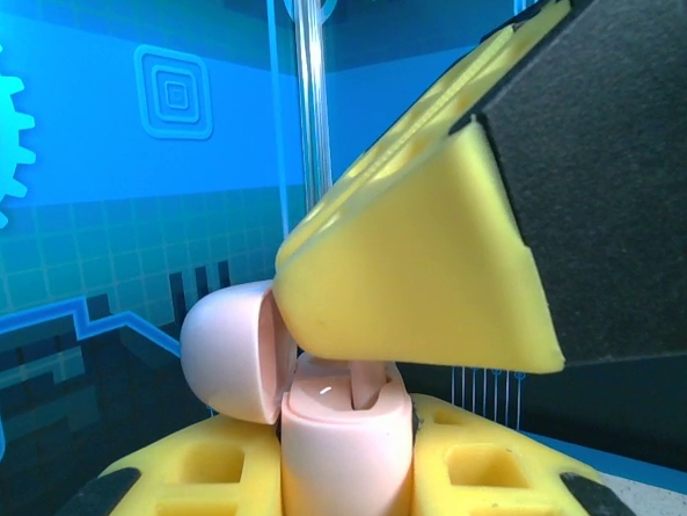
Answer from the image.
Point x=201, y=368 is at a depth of 6.9 centimetres.
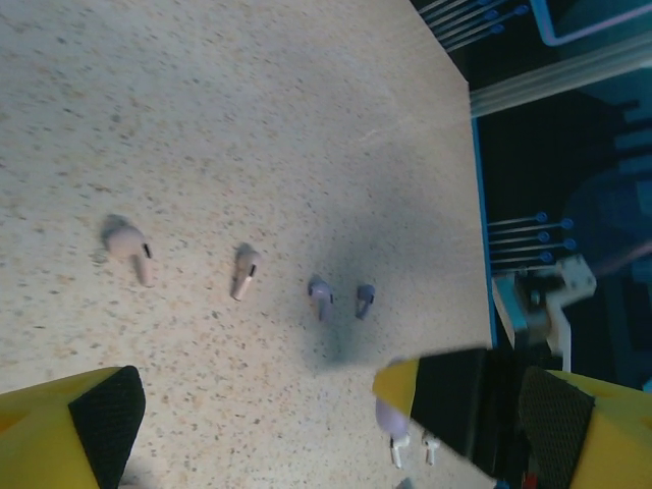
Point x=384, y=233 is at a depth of 41.4 centimetres.
